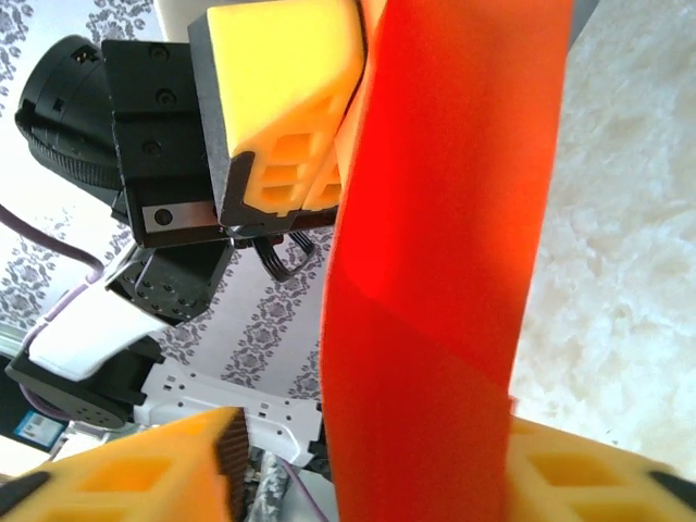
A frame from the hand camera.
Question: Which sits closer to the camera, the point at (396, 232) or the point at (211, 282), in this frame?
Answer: The point at (396, 232)

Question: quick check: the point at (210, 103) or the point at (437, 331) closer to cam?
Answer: The point at (437, 331)

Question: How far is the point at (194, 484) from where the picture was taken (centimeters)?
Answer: 7cm

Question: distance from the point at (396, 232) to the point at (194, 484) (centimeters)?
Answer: 5cm

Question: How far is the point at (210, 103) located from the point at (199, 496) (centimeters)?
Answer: 9cm

